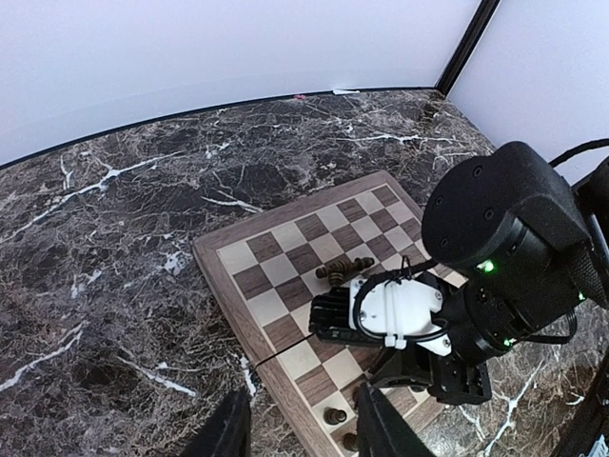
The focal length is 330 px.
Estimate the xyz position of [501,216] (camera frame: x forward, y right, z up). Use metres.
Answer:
(0.116, 0.085, 0.005)

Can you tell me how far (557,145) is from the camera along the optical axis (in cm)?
55.6

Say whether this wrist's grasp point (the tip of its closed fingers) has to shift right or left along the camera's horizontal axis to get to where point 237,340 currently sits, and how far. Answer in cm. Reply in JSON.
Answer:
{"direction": "left", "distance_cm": 6.0}

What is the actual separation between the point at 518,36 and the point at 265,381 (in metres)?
0.85

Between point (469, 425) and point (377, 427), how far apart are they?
33.3 centimetres

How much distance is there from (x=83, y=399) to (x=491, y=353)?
346 millimetres

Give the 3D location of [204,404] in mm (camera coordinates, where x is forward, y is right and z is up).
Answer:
(264, -85, -161)

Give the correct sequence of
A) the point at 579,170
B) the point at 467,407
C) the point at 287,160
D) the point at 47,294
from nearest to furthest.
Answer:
1. the point at 47,294
2. the point at 467,407
3. the point at 287,160
4. the point at 579,170

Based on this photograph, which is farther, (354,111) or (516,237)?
(354,111)

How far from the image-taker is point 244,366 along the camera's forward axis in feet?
0.96

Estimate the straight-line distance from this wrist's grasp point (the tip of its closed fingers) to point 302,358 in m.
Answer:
0.20

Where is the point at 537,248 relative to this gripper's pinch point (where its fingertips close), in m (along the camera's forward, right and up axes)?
(0.031, 0.109, 0.045)

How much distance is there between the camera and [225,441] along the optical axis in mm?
68

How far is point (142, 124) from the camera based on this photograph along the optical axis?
44.5 centimetres

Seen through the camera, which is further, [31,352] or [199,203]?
[199,203]

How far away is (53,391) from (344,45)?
2.222 ft

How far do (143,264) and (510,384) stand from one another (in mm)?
473

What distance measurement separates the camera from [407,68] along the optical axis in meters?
0.67

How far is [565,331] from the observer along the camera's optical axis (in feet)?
1.29

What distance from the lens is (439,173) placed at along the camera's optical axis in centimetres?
52.4

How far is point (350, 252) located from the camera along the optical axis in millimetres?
362

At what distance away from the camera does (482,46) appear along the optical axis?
2.101ft

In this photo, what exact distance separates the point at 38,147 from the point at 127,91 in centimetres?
17.0

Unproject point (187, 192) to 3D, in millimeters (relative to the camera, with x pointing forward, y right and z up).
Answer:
(391, -135, 46)

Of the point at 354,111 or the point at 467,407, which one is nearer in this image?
the point at 467,407

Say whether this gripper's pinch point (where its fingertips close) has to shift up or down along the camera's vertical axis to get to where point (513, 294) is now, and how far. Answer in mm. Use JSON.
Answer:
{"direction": "up", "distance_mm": 21}

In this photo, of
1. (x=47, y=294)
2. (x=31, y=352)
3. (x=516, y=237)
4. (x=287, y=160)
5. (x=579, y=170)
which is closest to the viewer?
(x=516, y=237)
